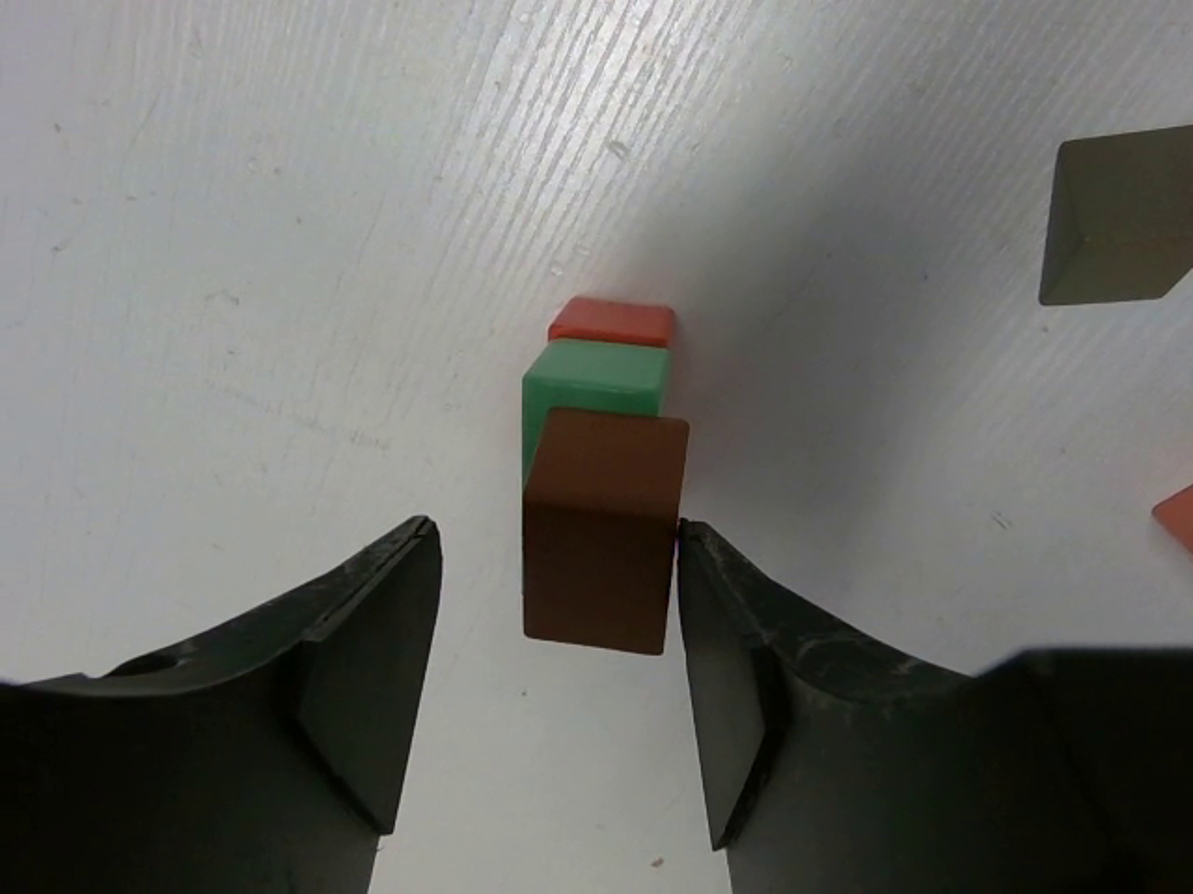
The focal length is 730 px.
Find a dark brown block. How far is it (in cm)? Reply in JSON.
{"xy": [606, 474], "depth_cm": 14.2}
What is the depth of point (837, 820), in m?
0.061
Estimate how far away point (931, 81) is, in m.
0.170
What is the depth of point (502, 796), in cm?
30.4
